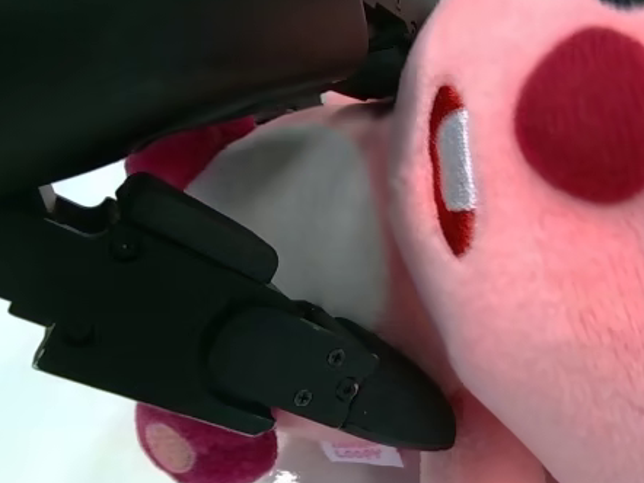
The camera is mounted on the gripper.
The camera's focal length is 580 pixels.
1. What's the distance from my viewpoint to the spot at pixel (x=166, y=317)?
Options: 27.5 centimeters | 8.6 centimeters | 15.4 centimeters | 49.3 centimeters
8.6 centimeters
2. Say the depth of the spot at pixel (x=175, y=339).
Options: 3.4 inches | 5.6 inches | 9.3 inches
3.4 inches
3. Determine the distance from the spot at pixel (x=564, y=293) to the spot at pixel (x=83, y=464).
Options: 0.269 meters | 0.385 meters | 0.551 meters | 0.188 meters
0.188 meters
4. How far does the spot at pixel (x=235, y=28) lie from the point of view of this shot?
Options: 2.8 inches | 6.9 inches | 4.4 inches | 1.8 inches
2.8 inches
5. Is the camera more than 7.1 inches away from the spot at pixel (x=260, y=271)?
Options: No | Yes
No
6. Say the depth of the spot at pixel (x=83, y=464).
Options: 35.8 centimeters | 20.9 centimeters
20.9 centimeters
